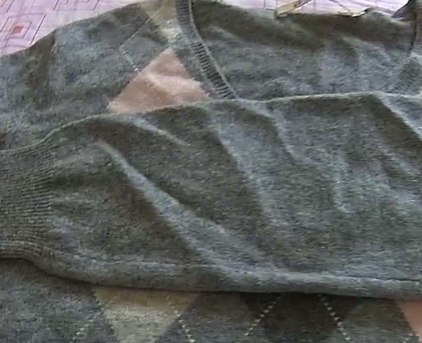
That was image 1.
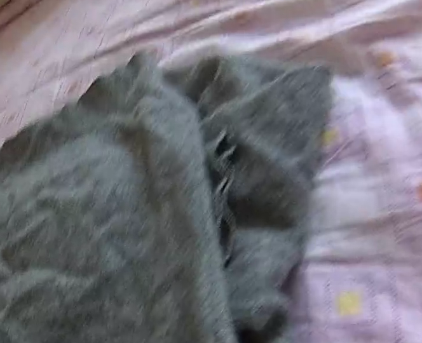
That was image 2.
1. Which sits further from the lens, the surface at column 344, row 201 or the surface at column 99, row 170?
The surface at column 99, row 170.
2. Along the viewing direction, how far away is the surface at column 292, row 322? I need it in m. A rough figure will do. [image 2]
0.18 m.
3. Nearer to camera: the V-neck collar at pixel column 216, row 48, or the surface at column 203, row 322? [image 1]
The surface at column 203, row 322.
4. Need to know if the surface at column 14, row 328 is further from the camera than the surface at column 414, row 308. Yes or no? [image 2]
Yes.
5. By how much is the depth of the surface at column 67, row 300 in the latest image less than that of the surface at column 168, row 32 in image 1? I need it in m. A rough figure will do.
0.07 m.
